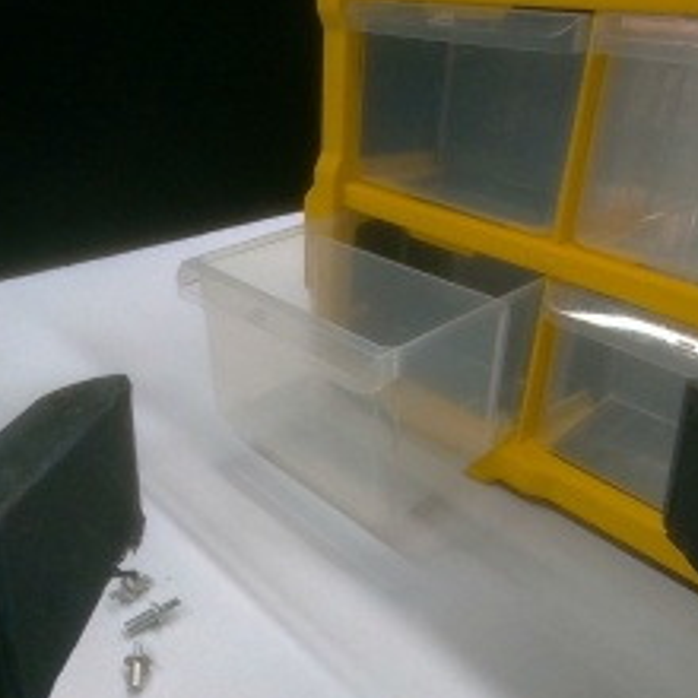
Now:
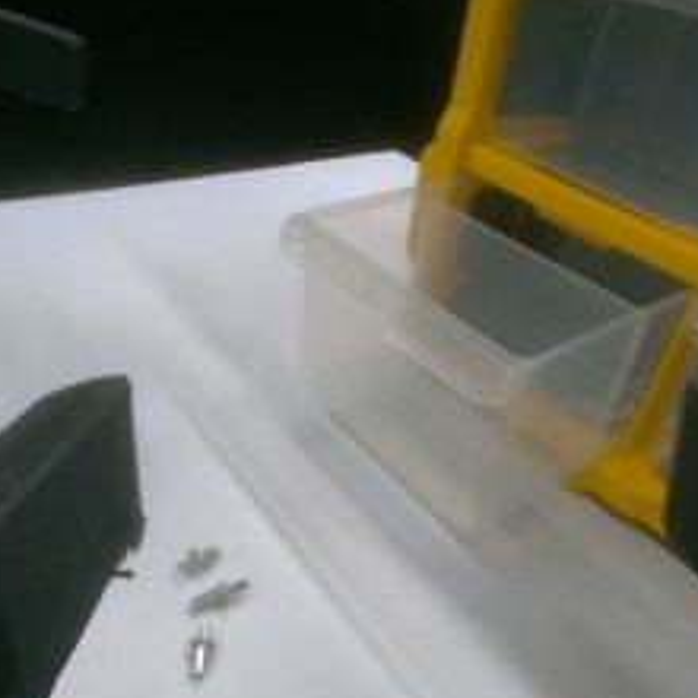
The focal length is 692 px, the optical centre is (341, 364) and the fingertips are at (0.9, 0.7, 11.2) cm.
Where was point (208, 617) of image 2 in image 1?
[143, 637]
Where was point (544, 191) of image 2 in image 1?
[414, 215]
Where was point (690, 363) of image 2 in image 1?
[558, 345]
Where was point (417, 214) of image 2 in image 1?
[308, 251]
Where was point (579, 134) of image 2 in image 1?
[443, 166]
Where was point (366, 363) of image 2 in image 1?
[283, 395]
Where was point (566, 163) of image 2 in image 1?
[433, 190]
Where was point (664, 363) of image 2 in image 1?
[536, 348]
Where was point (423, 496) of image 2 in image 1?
[340, 503]
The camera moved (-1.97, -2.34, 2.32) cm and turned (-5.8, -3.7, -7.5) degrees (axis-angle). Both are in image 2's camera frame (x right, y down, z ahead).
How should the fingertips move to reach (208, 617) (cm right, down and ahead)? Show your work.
In image 1: (143, 637)
Lens distortion: small
Corrected for the turn = (143, 637) rotated by (5.8, 3.7, 7.5) degrees = (168, 532)
Disparity in y = 532 − 617 = -85 px
Pixels from centre = 532 − 364 = 168 px
Depth = (focal length × move down − pixels from centre × move ahead) ÷ disparity = (692 × (-2.34) − 168 × 2.32) ÷ (-85) = (-1619.28 − 389.76) ÷ (-85) = -2009.04 ÷ (-85) = 23.6 cm
Right of the camera = (x − centre x) × depth ÷ focal length = (208 − 341) × 23.6 ÷ 692 = -4.5 cm
Down from the camera = (y − centre y) × depth ÷ focal length = (617 − 364) × 23.6 ÷ 692 = 8.6 cm
Offset = (right, down, depth) − fingertips = (-4.5, 8.6, 23.6) − (0.9, 0.7, 11.2) = (-5.4, 7.9, 12.4) cm
If I closed now, would that point be between the fingertips? no
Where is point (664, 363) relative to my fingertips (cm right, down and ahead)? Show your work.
In image 1: (536, 348)
Lens distortion: small
Corrected for the turn = (536, 348) rotated by (5.8, 3.7, 7.5) degrees = (591, 306)
Disparity in x = 591 − 664 = -73 px
Pixels from centre = 591 − 341 = 250 px
Depth = (focal length × move right − pixels from centre × move ahead) ÷ disparity = (692 × (-1.97) − 250 × 2.32) ÷ (-73) = (-1363.24 − 580) ÷ (-73) = -1943.24 ÷ (-73) = 26.6 cm
Right of the camera = (x − centre x) × depth ÷ focal length = (664 − 341) × 26.6 ÷ 692 = 12.4 cm
Down from the camera = (y − centre y) × depth ÷ focal length = (363 − 364) × 26.6 ÷ 692 = 0.0 cm
Offset = (right, down, depth) − fingertips = (12.4, 0.0, 26.6) − (0.9, 0.7, 11.2) = (11.5, -0.7, 15.4) cm
If I closed now, would that point be between the fingertips? no
